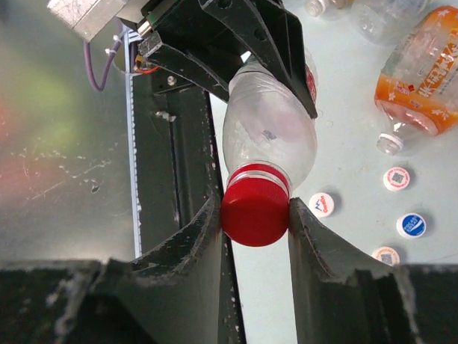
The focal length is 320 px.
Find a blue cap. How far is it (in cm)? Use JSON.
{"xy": [411, 225], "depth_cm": 37.2}
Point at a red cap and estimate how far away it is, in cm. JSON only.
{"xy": [255, 214], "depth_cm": 13.2}
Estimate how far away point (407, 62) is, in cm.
39.7
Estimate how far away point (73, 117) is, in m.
0.52
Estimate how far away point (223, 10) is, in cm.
18.3
